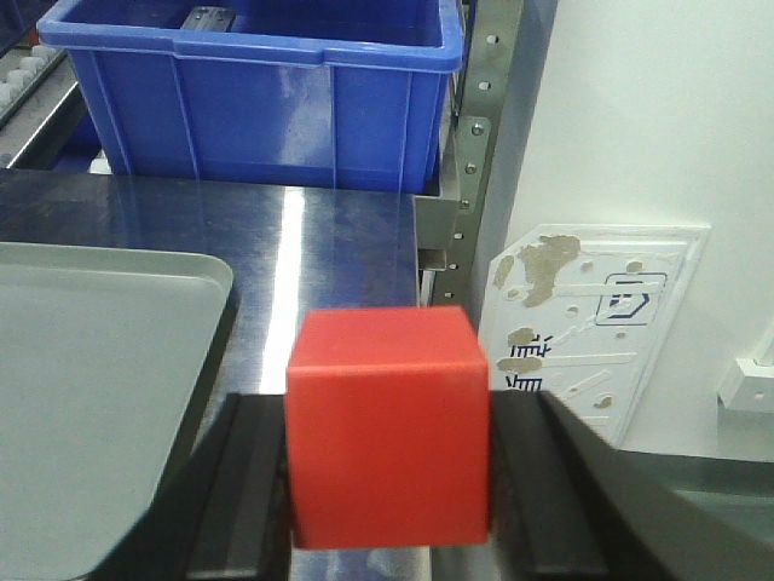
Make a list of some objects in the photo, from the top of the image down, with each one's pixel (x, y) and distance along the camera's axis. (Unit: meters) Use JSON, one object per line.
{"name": "blue plastic bin", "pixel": [330, 93], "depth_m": 0.526}
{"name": "gray tray", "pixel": [103, 351], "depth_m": 0.379}

